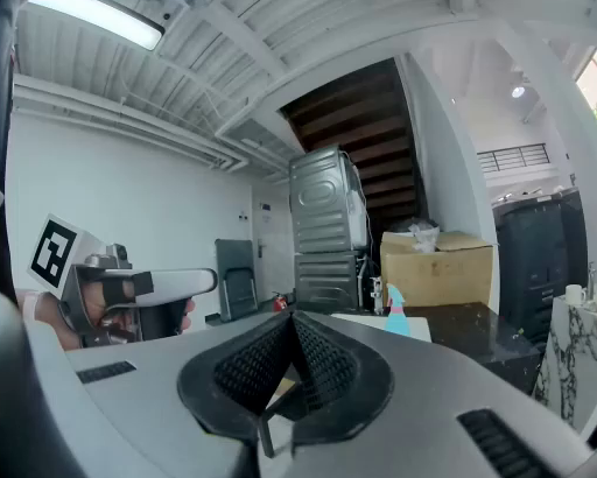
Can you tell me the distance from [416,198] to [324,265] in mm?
1888

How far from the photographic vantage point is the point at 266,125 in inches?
68.99

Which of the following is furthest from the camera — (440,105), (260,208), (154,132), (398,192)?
(260,208)

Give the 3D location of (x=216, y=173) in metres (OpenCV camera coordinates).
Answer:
(-1.256, -0.983, 2.416)

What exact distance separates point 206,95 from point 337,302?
7.670 ft

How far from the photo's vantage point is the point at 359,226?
4.096 feet

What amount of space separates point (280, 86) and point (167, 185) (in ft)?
5.820

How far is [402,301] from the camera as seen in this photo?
0.410m

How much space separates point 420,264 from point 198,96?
2.418 metres

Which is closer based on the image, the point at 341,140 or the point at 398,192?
the point at 341,140

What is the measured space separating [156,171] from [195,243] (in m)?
1.040

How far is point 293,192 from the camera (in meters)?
1.429

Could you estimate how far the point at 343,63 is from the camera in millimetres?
1020

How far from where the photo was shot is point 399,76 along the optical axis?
1.134 m

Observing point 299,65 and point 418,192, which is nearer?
point 299,65

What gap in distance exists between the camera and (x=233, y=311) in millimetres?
2134

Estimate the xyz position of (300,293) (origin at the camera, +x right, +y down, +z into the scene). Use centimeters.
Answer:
(1.3, 43.4, 138.8)

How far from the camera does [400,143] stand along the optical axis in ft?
5.592

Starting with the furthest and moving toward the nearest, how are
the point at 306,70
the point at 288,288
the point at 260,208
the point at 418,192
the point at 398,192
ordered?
1. the point at 288,288
2. the point at 260,208
3. the point at 398,192
4. the point at 418,192
5. the point at 306,70

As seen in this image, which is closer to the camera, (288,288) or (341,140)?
(341,140)

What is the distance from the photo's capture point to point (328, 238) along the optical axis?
1.272 meters

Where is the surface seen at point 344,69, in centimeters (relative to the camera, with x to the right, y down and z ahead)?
(39.5, -143.2, 108.0)

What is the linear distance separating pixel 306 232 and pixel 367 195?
5.575 feet
